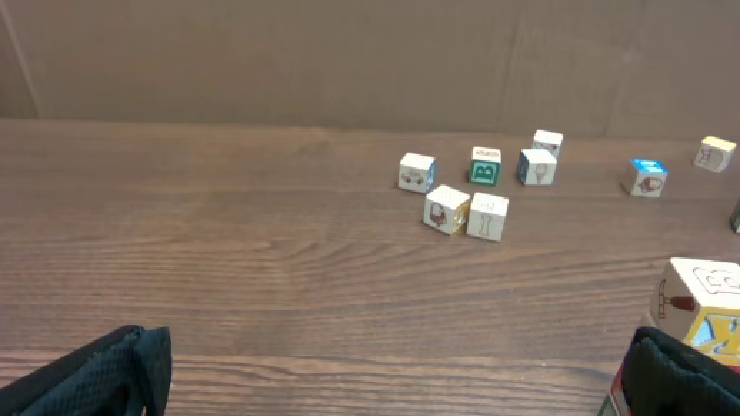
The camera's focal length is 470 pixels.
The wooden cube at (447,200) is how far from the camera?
41.1 cm
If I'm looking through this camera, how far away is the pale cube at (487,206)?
40.5 cm
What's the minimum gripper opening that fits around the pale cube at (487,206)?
3.1 cm
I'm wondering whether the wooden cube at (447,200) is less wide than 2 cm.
No
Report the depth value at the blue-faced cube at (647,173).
47.2 cm
